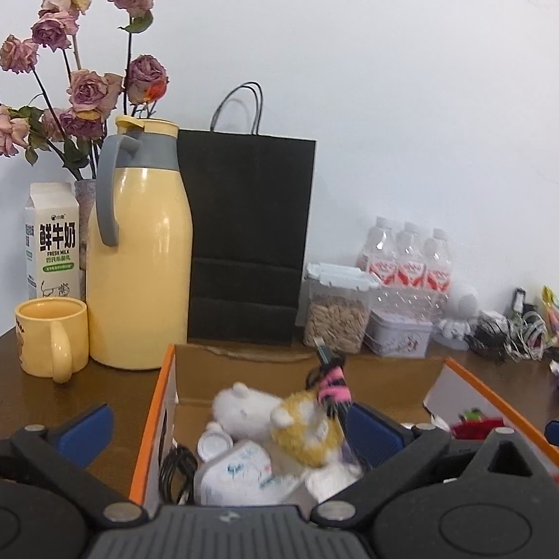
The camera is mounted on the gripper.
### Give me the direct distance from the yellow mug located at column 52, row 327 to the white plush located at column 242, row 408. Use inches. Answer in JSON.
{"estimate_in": 9.1}

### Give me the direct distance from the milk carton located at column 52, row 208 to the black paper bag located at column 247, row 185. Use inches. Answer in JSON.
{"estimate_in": 11.6}

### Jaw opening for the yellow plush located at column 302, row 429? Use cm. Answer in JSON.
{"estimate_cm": 3.8}

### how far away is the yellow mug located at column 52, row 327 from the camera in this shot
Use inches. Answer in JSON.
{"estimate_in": 14.8}

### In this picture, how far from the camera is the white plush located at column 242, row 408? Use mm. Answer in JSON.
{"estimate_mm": 305}

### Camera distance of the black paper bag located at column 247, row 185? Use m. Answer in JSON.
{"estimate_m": 0.533}

